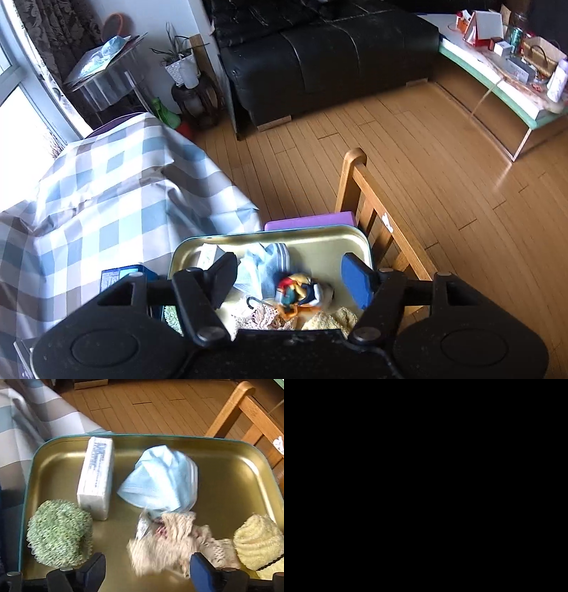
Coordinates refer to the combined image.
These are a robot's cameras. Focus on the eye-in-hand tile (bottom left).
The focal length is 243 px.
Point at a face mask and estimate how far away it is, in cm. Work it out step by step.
Location: (164, 481)
Edge pixels: (135, 464), (194, 504)
Size in pixels = √((194 - 135)² + (504 - 464)²) = 71 px
Physical size ≈ 8.0 cm
Depth = focal length × physical size / size in pixels = 243 × 8.0 / 71 = 27.4 cm
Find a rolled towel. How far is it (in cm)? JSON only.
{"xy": [264, 543], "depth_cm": 21.7}
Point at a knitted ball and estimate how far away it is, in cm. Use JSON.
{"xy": [59, 536], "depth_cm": 19.1}
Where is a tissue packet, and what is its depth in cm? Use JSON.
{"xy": [95, 478], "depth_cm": 22.5}
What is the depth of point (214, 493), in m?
0.30
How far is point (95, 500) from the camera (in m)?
0.22
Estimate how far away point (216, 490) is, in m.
0.30
